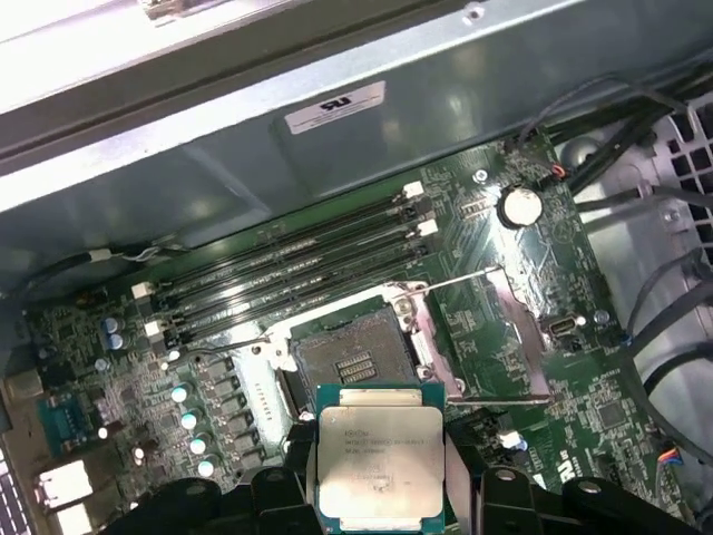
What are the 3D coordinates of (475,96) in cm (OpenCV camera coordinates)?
(4.4, -6.5, 16.2)

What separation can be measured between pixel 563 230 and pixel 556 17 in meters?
0.159

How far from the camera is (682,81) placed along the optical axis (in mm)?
233

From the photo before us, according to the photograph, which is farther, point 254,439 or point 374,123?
point 254,439

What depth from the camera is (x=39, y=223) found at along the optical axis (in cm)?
13.4

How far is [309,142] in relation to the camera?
0.150 m

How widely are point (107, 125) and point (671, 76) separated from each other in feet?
0.914

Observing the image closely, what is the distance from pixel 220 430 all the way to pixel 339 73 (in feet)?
0.676

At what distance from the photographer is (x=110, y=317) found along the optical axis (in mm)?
236

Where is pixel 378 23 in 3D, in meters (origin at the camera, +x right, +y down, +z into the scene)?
(0.005, -0.052, 0.092)

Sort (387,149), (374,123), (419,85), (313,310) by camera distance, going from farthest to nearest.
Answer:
1. (313,310)
2. (387,149)
3. (374,123)
4. (419,85)

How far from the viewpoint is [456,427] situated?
0.141m

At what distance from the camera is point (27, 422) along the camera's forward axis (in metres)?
0.218

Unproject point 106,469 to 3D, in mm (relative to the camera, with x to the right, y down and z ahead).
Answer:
(-129, 102, 225)

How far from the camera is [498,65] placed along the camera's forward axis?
134 millimetres

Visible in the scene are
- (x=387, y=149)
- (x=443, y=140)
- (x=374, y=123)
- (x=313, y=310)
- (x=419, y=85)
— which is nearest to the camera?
(x=419, y=85)

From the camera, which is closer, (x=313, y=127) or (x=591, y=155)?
(x=313, y=127)

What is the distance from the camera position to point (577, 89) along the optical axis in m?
0.201

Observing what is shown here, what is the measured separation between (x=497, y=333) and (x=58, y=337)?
241 mm

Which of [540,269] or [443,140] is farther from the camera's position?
[540,269]

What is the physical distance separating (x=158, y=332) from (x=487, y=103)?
18.8cm

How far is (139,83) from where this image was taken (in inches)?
3.58

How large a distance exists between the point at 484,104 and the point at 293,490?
0.154 meters
